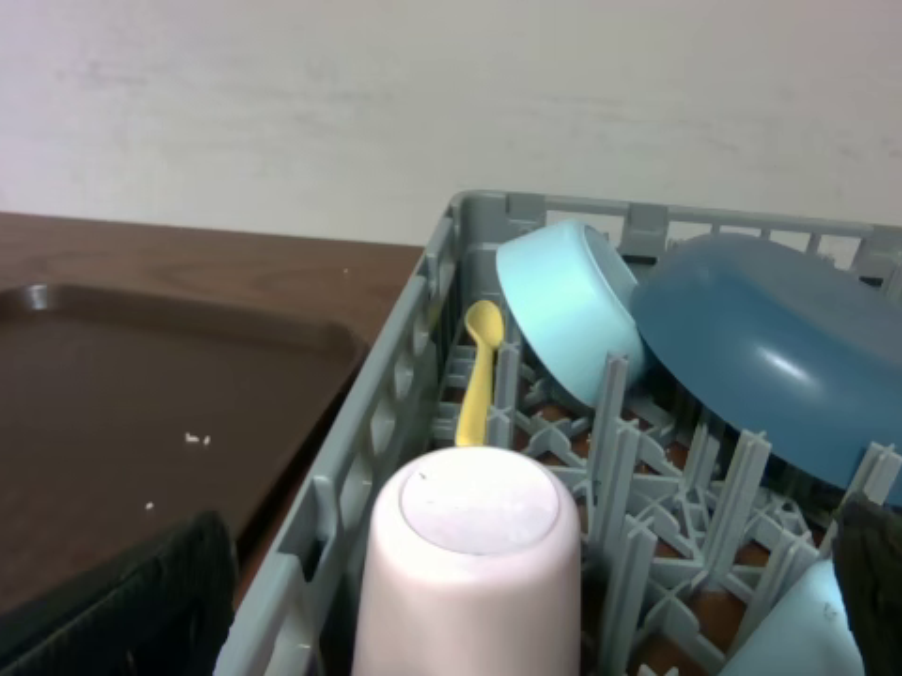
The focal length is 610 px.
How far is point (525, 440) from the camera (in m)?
0.363
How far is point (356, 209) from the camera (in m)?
0.612
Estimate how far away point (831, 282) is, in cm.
35.4
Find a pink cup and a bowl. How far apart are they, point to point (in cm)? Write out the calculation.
Pink cup: at (472, 581), depth ≈ 14.5 cm
Bowl: at (810, 363), depth ≈ 27.3 cm
Difference across the image ≈ 14.9 cm
Depth difference = 27.3 - 14.5 = 12.8 cm
Distance = √(difference across the image² + depth difference²) = √(14.9² + 12.8²) = 19.6 cm
